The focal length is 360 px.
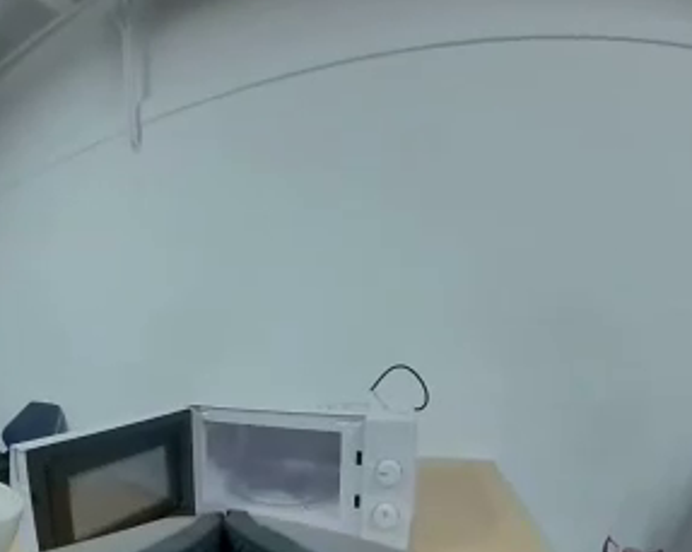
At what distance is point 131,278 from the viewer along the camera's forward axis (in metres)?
1.27

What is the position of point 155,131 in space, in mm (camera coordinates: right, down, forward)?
(-757, -638, 1357)

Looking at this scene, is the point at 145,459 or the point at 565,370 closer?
the point at 145,459

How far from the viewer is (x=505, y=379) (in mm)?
1058

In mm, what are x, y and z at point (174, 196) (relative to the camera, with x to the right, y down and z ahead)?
(-640, -326, 1296)

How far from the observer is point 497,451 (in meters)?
1.03

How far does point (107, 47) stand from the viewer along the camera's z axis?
4.910ft

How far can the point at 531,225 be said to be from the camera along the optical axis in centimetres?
111.1

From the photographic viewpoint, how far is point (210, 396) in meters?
1.16

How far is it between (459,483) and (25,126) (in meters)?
2.63

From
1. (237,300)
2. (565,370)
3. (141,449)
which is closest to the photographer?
(141,449)

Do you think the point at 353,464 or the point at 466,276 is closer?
the point at 353,464

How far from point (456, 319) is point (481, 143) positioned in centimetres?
55.0

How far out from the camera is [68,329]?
1.29 meters

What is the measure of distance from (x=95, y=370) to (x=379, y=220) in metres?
1.27

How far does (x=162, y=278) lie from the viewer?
1254 millimetres

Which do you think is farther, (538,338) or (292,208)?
(292,208)

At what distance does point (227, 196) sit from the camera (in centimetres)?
126.1

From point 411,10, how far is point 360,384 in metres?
1.33

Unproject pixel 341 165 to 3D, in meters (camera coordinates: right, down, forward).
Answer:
(-0.007, -0.365, 1.219)

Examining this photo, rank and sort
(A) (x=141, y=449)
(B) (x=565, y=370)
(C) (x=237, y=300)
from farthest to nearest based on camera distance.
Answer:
(C) (x=237, y=300) → (B) (x=565, y=370) → (A) (x=141, y=449)

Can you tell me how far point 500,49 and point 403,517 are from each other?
1401mm

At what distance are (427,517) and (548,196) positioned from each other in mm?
950
